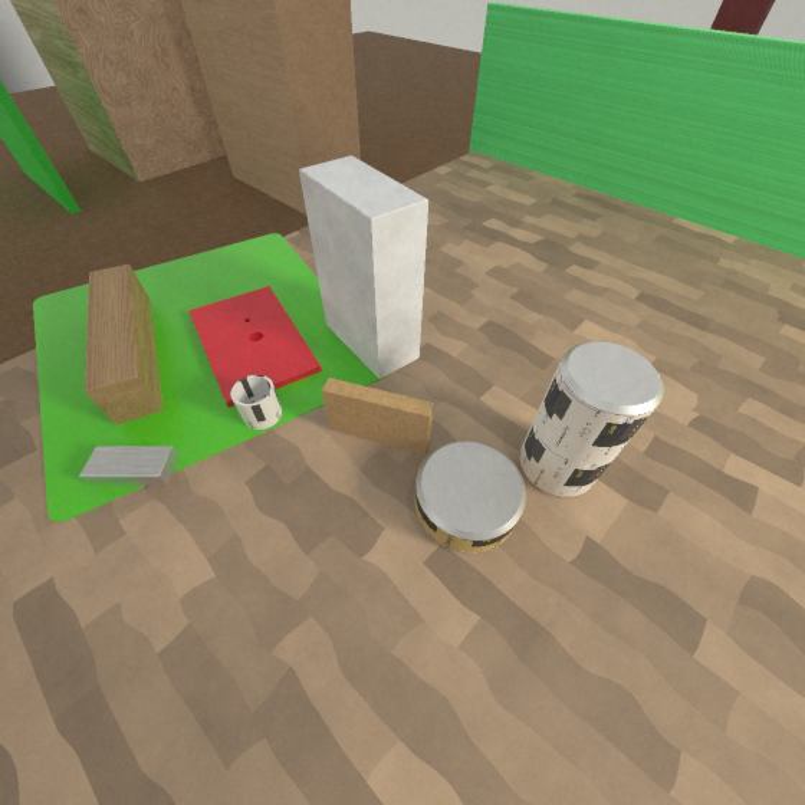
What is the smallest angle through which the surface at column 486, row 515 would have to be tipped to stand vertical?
90 degrees
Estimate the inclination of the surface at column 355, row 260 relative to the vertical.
0 degrees
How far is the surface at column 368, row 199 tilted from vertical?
90 degrees
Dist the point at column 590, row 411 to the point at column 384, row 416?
157 mm
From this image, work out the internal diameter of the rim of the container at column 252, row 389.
32 mm
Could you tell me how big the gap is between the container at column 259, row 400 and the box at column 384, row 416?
51 mm
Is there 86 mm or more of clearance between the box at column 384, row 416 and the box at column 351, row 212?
no
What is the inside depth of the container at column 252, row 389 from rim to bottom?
30 mm
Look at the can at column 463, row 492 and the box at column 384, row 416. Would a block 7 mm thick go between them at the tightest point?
yes
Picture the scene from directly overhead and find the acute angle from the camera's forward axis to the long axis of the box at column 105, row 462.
89 degrees
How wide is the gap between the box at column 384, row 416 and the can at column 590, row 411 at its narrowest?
82 mm
